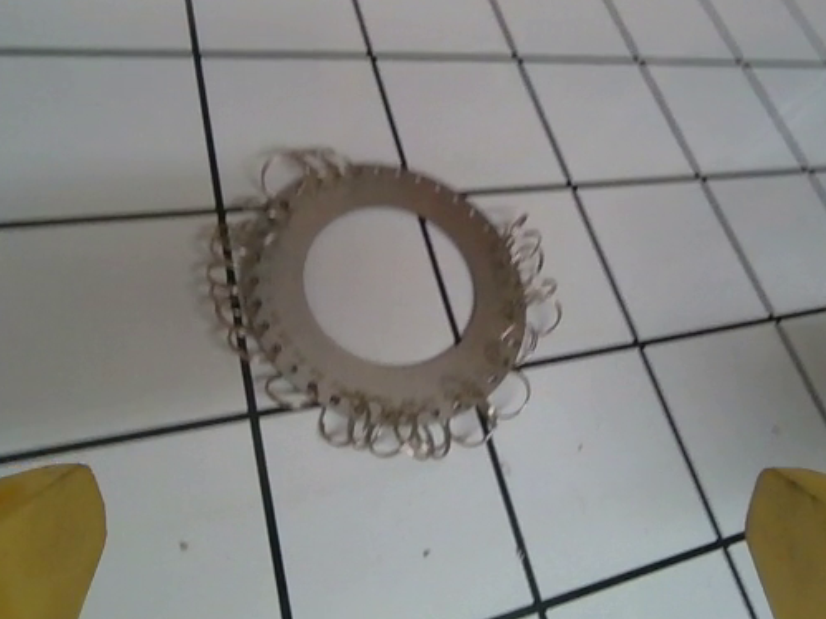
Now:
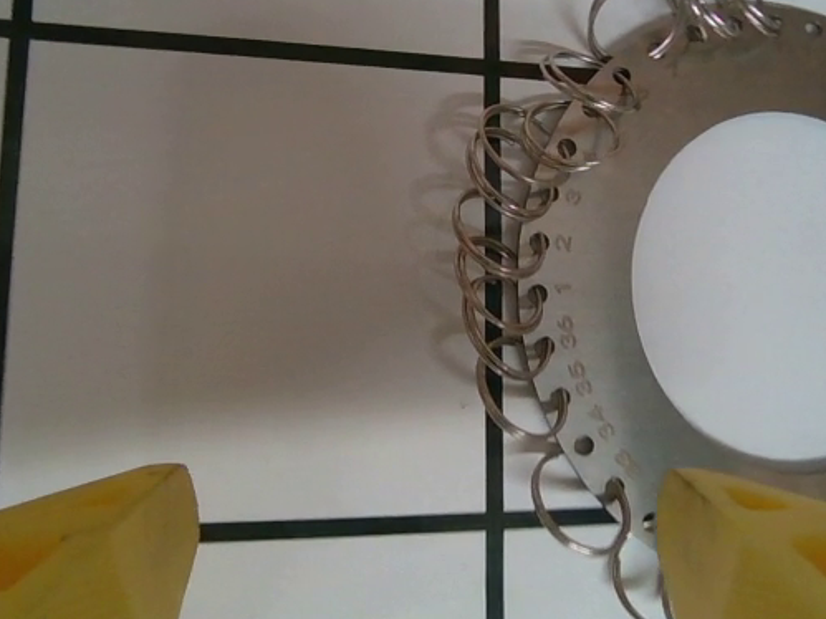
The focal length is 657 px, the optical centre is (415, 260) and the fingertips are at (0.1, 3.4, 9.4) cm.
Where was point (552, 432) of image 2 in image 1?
[273, 364]
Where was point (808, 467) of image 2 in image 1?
[418, 363]
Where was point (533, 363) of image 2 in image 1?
[259, 335]
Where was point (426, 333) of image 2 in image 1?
[203, 331]
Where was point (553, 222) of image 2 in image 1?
[259, 271]
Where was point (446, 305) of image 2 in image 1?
[212, 317]
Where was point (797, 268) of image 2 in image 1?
[393, 274]
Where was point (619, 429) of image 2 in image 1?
[309, 359]
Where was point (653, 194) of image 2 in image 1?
[309, 251]
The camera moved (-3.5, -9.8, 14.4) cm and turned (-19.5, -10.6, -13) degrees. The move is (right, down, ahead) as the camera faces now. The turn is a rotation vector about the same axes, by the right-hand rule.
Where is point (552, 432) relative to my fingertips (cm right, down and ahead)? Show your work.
Same point in image 1: (273, 364)
Lens distortion: small
Corrected for the turn = (273, 364) rotated by (19.5, 10.6, 13) degrees = (402, 119)
Parallax in y = 119 − 432 = -313 px
Pixels from centre = 119 − 260 = -141 px
Depth = (focal length × move down − pixels from centre × move ahead) ÷ parallax = (657 × (-9.8) − (-141) × 14.4) ÷ (-313) = (-6438.6 − (-2030.4)) ÷ (-313) = -4408.2 ÷ (-313) = 14.1 cm
Right of the camera = (x − centre x) × depth ÷ focal length = (552 − 415) × 14.1 ÷ 657 = 2.9 cm
Down from the camera = (y − centre y) × depth ÷ focal length = (432 − 260) × 14.1 ÷ 657 = 3.7 cm
Offset = (right, down, depth) − fingertips = (2.9, 3.7, 14.1) − (0.1, 3.4, 9.4) = (2.8, 0.3, 4.7) cm
If I closed now, would that point be between the fingertips? no
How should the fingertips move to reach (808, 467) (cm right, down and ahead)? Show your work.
Same point in image 1: (418, 363)
Lens distortion: small
Corrected for the turn = (418, 363) rotated by (19.5, 10.6, 13) degrees = (543, 151)
Parallax in y = 151 − 467 = -316 px
Pixels from centre = 151 − 260 = -109 px
Depth = (focal length × move down − pixels from centre × move ahead) ÷ parallax = (657 × (-9.8) − (-109) × 14.4) ÷ (-316) = (-6438.6 − (-1569.6)) ÷ (-316) = -4869 ÷ (-316) = 15.4 cm
Right of the camera = (x − centre x) × depth ÷ focal length = (808 − 415) × 15.4 ÷ 657 = 9.2 cm
Down from the camera = (y − centre y) × depth ÷ focal length = (467 − 260) × 15.4 ÷ 657 = 4.9 cm
Offset = (right, down, depth) − fingertips = (9.2, 4.9, 15.4) − (0.1, 3.4, 9.4) = (9.1, 1.5, 6.0) cm
If I closed now, would that point be between the fingertips? no
